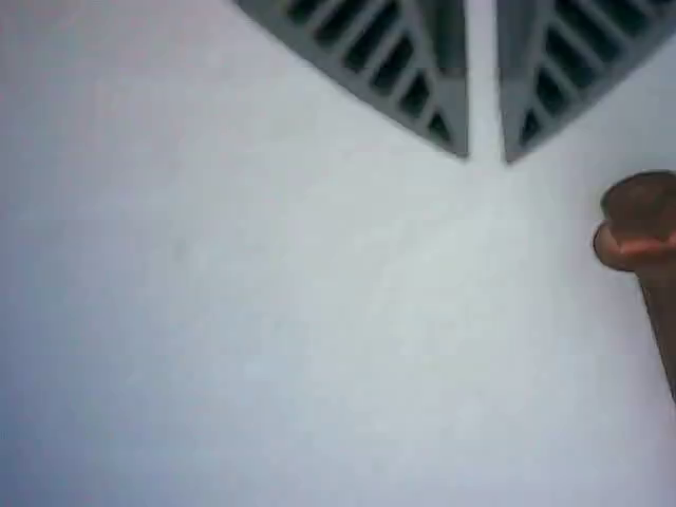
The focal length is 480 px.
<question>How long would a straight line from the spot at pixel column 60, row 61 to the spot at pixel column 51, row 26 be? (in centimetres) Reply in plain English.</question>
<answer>The estimated distance from the spot at pixel column 51, row 26 to the spot at pixel column 60, row 61 is 1.6 cm.</answer>
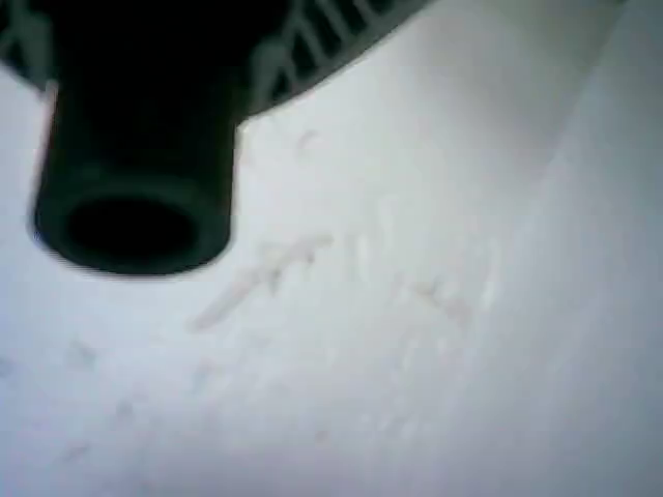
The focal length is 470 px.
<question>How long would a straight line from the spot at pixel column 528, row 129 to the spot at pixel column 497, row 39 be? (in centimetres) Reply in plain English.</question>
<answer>The estimated distance from the spot at pixel column 497, row 39 to the spot at pixel column 528, row 129 is 3.8 cm.</answer>
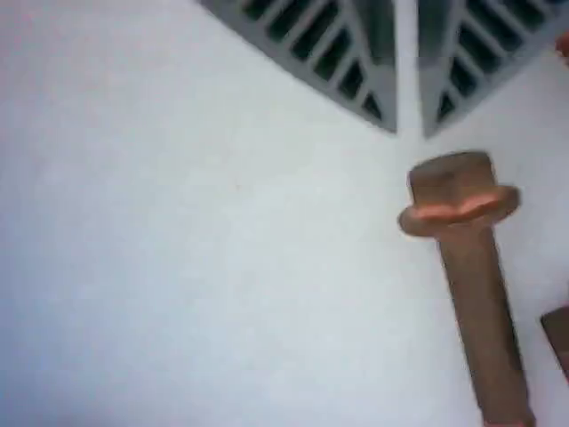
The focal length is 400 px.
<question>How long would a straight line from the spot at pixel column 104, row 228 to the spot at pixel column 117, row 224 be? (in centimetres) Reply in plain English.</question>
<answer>The estimated distance from the spot at pixel column 117, row 224 to the spot at pixel column 104, row 228 is 0.5 cm.</answer>
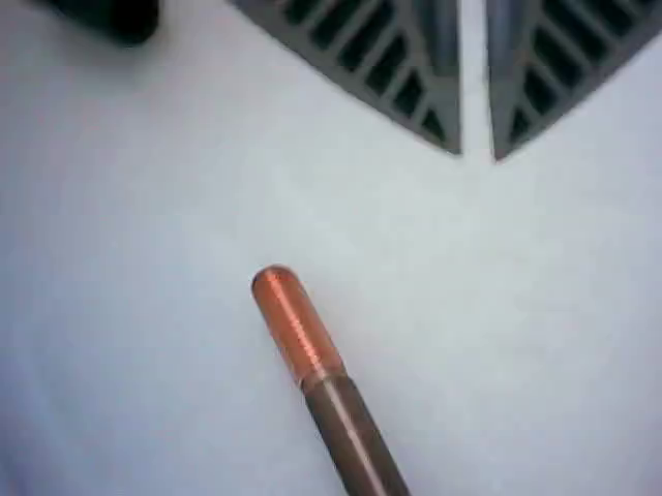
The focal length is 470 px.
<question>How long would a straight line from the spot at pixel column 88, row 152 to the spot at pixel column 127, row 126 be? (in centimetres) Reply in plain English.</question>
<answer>The estimated distance from the spot at pixel column 127, row 126 to the spot at pixel column 88, row 152 is 1.5 cm.</answer>
